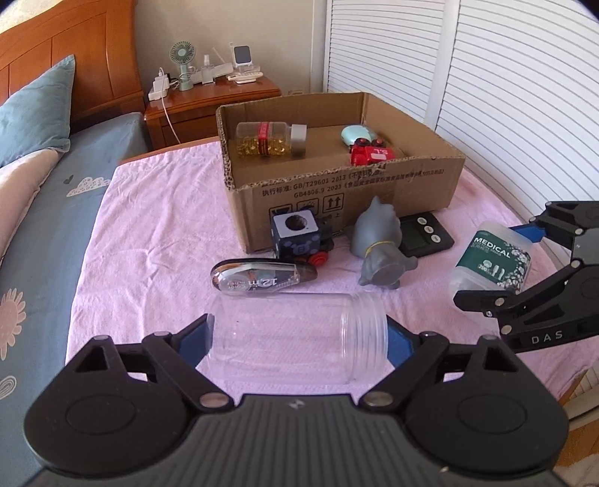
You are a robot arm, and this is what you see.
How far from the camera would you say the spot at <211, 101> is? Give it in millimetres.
787
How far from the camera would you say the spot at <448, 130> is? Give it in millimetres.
579
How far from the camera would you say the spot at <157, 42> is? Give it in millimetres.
809
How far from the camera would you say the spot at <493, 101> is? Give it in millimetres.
415
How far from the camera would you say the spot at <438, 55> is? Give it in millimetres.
496
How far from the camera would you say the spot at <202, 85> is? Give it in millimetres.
910
